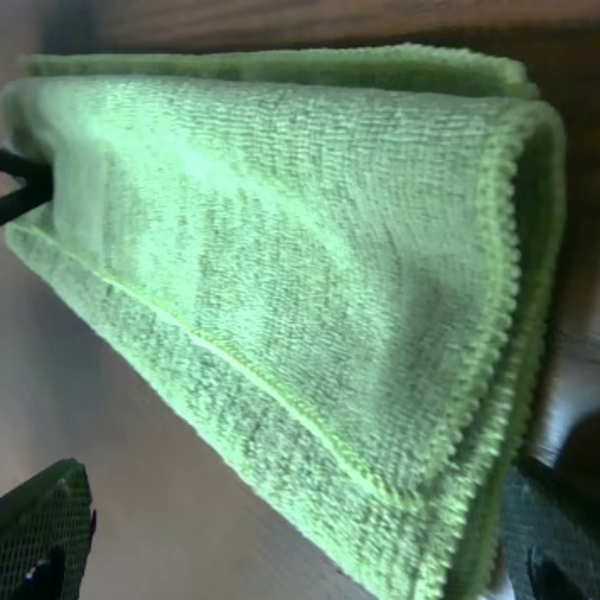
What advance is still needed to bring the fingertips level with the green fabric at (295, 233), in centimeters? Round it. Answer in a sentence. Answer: Ignoring sideways offset, the green fabric at (295, 233) is ahead of the fingertips along the tool axis by 5 cm.
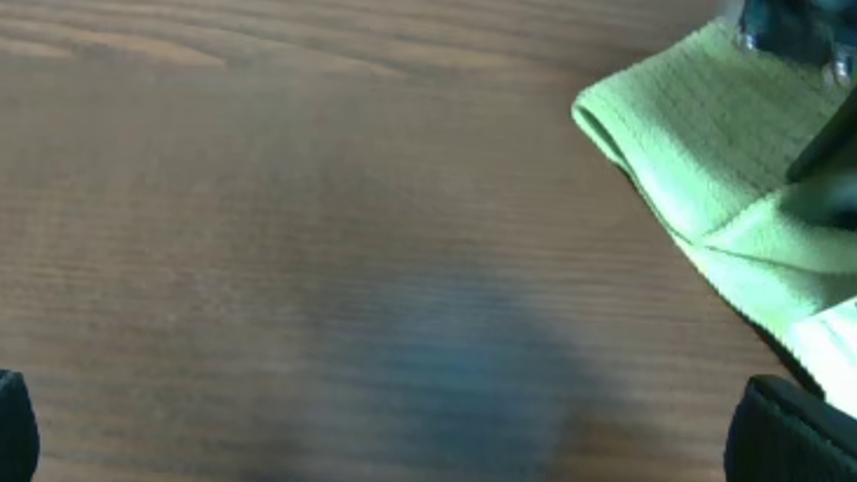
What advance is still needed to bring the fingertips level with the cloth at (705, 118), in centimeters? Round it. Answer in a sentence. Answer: Ignoring sideways offset, the cloth at (705, 118) is ahead of the fingertips along the tool axis by 21 cm.
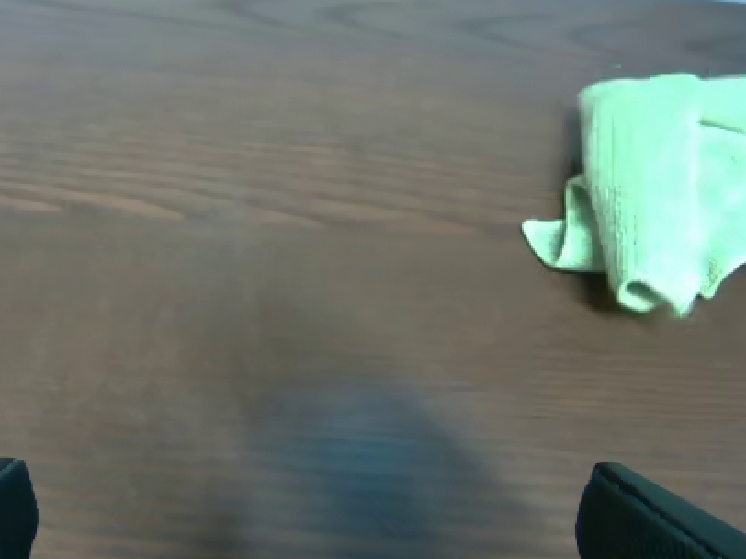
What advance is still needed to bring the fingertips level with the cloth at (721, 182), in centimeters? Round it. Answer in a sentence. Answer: Ignoring sideways offset, the cloth at (721, 182) is ahead of the fingertips along the tool axis by 22 cm.
